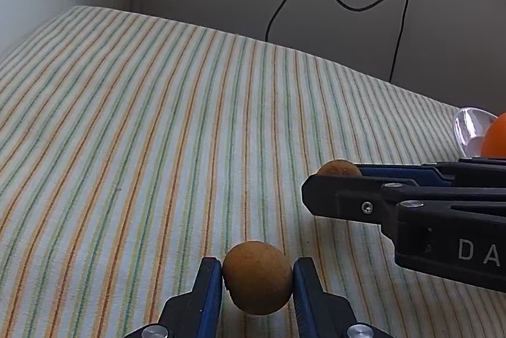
Please work out how wide the small round brown fruit at (256, 268) is. I need it in inches. Just the number. Answer: 0.9
How far is the small round brown fruit at (256, 268) from me, looking through this camera? I need it in inches. Just the number. Answer: 4.4
